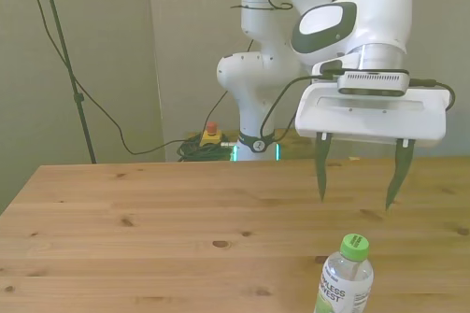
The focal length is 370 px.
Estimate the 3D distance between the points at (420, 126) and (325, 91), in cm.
13.7
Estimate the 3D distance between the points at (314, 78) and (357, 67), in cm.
6.1
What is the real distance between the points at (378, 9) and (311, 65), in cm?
12.3
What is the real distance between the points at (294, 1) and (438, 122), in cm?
39.8
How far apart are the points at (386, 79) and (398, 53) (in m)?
0.04
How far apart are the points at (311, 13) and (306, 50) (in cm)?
5.9
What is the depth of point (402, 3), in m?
0.52
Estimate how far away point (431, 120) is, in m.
0.49
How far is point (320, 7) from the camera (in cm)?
57.2
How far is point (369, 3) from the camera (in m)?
0.54
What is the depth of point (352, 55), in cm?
53.5
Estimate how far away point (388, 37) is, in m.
0.52
